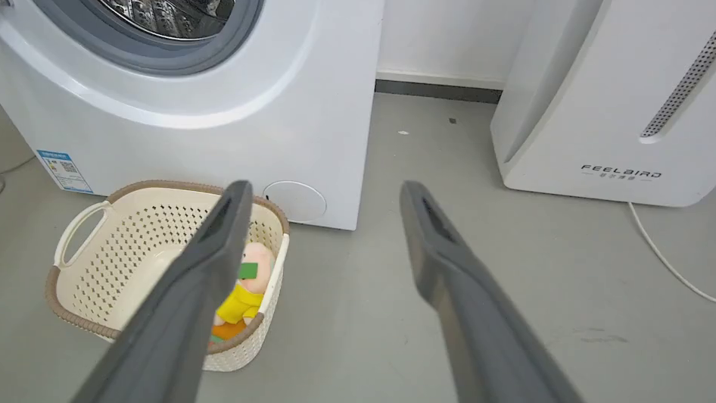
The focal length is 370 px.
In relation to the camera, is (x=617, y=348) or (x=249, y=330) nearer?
(x=249, y=330)

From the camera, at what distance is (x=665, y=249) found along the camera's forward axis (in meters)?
0.74

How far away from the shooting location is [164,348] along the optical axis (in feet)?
0.21

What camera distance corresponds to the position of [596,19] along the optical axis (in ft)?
1.73

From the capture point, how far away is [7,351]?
20.55 inches

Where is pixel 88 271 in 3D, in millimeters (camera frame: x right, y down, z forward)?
(-390, 103, 507)

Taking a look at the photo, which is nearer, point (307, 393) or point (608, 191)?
point (307, 393)

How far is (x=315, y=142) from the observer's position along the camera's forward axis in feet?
1.73

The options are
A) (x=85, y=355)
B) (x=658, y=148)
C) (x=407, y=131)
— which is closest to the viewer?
(x=85, y=355)

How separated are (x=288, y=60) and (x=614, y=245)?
68.4cm

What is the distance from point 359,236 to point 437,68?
1.726ft

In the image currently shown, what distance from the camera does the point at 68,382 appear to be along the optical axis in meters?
0.50

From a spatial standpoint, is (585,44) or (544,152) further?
(544,152)

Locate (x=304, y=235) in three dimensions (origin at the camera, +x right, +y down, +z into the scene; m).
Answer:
(-0.101, 0.064, 0.705)

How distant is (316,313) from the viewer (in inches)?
24.05

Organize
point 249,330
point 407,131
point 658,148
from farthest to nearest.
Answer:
1. point 407,131
2. point 658,148
3. point 249,330

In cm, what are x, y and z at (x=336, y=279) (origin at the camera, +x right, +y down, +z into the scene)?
(-3.8, 13.2, 65.4)

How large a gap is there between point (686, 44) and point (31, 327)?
1.06 meters

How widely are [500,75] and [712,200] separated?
513 mm

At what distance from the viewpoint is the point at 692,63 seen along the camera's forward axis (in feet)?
1.79

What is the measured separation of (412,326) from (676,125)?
1.750ft

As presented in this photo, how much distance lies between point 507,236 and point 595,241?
162 mm

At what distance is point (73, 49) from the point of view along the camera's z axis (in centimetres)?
46.3
